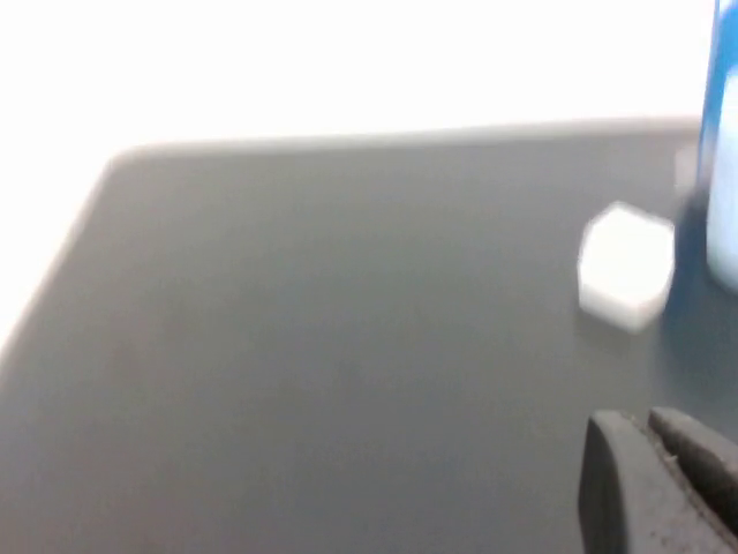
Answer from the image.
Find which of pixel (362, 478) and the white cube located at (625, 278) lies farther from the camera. the white cube located at (625, 278)
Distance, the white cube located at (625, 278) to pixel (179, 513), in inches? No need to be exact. 10in
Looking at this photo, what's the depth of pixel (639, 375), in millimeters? 343mm
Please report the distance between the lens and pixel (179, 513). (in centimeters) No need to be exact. 28cm
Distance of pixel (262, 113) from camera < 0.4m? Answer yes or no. no
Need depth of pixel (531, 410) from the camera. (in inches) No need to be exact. 13in
